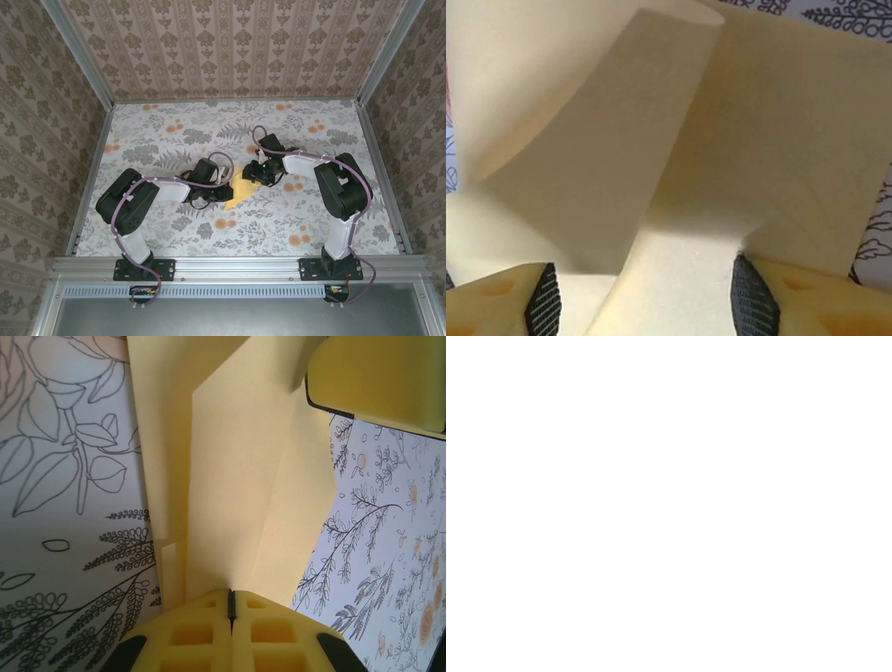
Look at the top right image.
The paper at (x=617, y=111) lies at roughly 0.093 metres from the camera.
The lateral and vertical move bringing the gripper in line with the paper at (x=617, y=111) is 0.006 metres left and 0.030 metres up.
